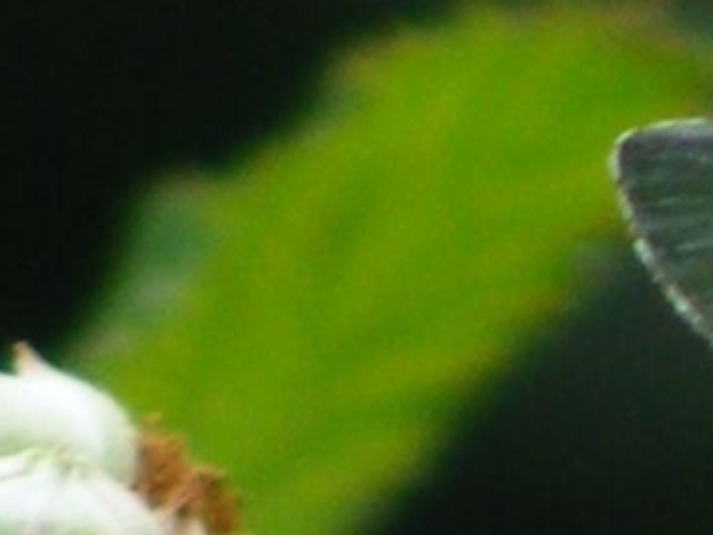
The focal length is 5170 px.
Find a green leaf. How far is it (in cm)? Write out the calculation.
Position in the image: (380, 262)
Opposite edges: (194, 448), (636, 16)
Apparent size = sqrt((636 - 194)^2 + (448 - 16)^2) = 618 px
True size ≈ 2.3 cm
Depth = focal length * true size / apparent size = 5170 * 2.3 / 618 = 19.2 cm
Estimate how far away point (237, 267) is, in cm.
18.7
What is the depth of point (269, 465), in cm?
18.7
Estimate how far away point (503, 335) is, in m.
0.189
